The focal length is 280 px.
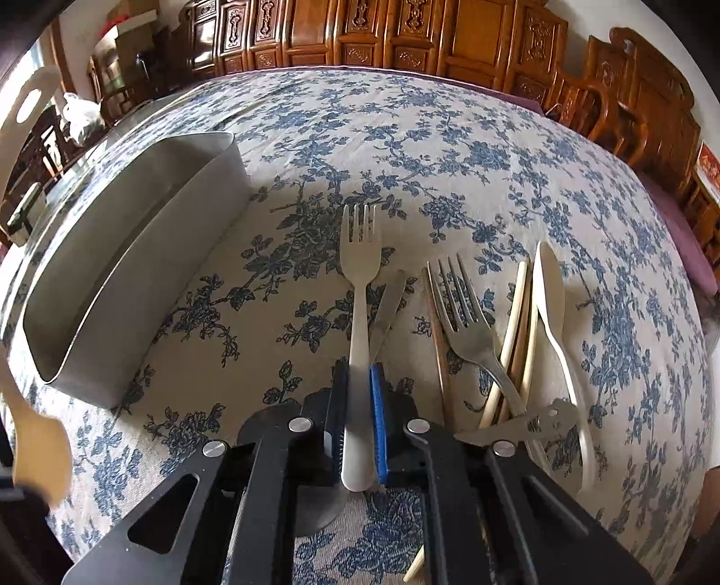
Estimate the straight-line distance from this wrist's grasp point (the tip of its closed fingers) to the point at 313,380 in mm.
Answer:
23

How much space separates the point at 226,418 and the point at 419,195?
195 mm

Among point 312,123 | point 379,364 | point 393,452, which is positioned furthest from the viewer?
point 312,123

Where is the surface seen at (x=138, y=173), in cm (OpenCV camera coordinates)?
(-20.1, -12.0, 17.2)

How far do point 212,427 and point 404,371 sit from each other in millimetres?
102

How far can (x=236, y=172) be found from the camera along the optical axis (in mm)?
166

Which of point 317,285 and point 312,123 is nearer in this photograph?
point 317,285

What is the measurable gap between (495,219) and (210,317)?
0.207 m

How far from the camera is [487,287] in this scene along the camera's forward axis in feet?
0.511

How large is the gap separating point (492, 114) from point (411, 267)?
0.346 m

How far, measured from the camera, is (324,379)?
0.130 meters

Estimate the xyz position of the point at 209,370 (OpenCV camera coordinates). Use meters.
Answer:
(-0.081, 0.036, 0.131)

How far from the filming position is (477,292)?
0.505ft

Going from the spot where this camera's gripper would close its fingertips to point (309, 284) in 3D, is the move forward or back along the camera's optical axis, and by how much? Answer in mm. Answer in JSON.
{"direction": "forward", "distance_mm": 28}

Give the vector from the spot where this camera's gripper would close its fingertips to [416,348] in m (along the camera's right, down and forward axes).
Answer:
(0.029, -0.014, 0.009)

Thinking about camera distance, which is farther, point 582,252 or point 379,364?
point 582,252

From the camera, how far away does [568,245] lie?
0.177m

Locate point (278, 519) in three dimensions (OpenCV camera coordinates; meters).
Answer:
(-0.018, 0.047, 0.045)

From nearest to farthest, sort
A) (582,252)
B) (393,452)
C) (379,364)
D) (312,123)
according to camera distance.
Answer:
1. (393,452)
2. (379,364)
3. (582,252)
4. (312,123)

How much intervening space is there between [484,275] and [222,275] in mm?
166

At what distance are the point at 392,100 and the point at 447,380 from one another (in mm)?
372

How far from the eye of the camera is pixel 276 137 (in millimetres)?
255

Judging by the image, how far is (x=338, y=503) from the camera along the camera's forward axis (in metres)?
0.100

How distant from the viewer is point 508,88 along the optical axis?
0.701 m

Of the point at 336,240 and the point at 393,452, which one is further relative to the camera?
the point at 336,240

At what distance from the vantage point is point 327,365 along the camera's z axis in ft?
0.439

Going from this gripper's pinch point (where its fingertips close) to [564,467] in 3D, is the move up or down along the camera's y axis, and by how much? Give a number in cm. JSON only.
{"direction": "down", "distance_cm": 5.2}
